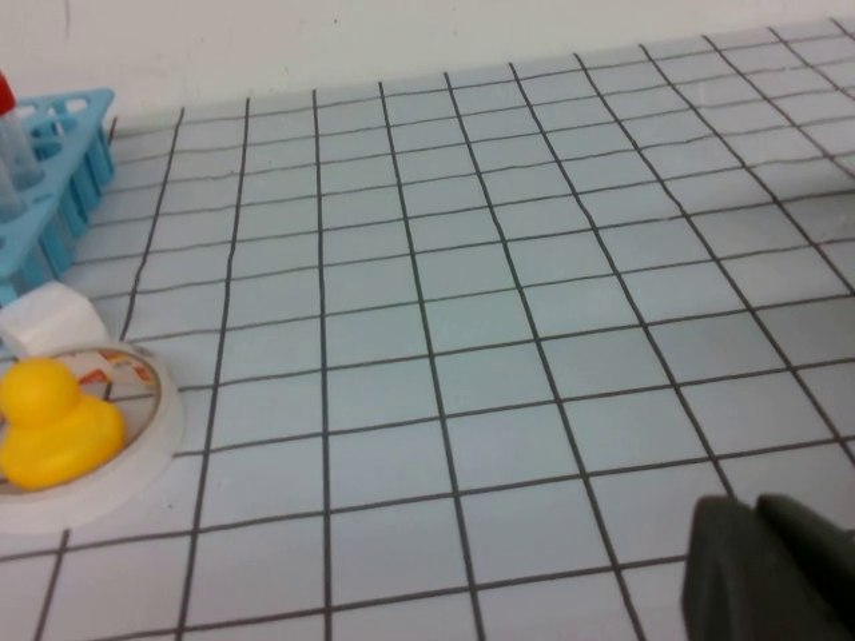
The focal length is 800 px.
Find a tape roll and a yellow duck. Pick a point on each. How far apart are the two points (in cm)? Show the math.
Tape roll: pixel (58, 508), depth ≈ 27.5 cm
Yellow duck: pixel (63, 433), depth ≈ 28.8 cm
Gap in the image plane ≈ 2.4 cm
Depth gap = 28.8 − 27.5 = 1.3 cm
Straight-line distance = √(gap in the image plane² + depth gap²) = √(2.4² + 1.3²) = 2.7 cm
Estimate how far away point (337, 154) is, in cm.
47.6
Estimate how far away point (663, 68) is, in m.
0.531
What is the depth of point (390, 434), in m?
0.306
